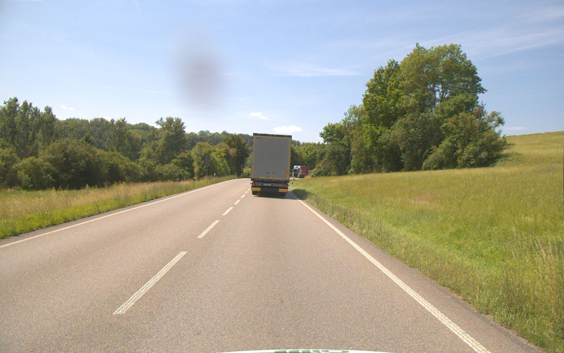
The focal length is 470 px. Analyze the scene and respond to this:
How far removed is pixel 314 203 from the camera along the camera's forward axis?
25.2m

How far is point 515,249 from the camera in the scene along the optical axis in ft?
31.4

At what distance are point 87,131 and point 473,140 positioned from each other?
197 feet

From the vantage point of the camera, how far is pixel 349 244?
10.3m

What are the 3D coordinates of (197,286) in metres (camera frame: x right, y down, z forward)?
(-1.19, 1.43, 6.32)

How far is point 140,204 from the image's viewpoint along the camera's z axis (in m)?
19.9

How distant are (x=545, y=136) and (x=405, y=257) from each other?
258ft

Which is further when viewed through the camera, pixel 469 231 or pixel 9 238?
pixel 469 231

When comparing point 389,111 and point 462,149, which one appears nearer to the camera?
point 462,149

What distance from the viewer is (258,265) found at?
307 inches

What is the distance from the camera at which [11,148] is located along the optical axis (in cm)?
5862

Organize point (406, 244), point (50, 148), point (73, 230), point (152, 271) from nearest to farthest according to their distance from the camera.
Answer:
point (152, 271)
point (406, 244)
point (73, 230)
point (50, 148)

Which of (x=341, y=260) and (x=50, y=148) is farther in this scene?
(x=50, y=148)

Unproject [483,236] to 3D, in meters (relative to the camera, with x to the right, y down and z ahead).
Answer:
(4.66, 1.40, 11.22)

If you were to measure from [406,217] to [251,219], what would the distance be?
5.69m

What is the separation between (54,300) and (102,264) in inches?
86.0

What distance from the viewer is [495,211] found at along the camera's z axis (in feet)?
45.6

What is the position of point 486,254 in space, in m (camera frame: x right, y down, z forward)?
(4.17, 1.61, 9.92)

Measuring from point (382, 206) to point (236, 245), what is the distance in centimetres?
1294

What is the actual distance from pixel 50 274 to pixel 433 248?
275 inches

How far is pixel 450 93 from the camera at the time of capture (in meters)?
72.5

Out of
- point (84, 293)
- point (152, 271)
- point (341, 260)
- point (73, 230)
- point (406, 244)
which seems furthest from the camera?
point (73, 230)

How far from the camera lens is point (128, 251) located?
28.7 ft
